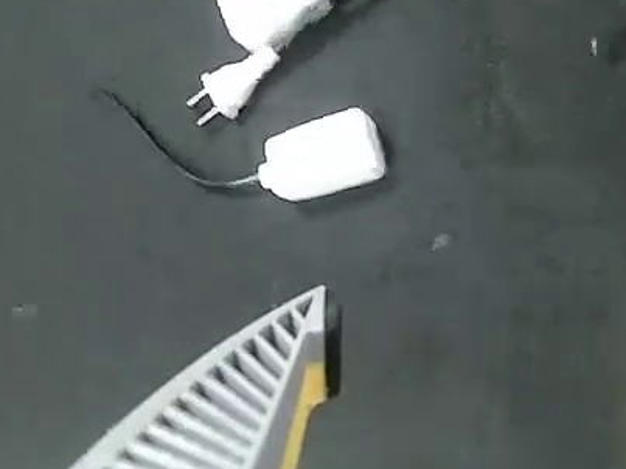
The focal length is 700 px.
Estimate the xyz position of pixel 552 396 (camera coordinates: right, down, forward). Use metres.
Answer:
(0.096, 0.065, 0.281)

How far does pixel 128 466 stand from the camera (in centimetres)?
9.0

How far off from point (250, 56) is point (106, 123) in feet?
0.308

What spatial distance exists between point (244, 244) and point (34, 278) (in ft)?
0.404

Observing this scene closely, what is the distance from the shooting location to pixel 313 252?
0.331 meters

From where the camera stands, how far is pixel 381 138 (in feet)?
1.076

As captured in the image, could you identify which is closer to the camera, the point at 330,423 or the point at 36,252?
the point at 330,423

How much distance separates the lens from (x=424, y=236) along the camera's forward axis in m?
0.312

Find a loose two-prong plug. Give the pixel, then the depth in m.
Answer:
(233, 89), 0.353 m

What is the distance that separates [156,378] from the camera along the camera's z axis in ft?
1.156

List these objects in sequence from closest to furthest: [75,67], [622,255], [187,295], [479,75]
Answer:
[622,255] < [479,75] < [187,295] < [75,67]

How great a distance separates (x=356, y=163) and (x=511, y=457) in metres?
0.138

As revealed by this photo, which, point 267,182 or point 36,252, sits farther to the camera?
point 36,252

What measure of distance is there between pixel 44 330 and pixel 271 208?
13.8 centimetres

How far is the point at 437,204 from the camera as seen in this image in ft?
1.025

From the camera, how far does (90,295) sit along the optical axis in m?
0.375

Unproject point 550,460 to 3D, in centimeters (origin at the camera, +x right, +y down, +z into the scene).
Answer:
(9.4, 8.9, 27.8)

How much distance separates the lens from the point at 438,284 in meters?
0.306
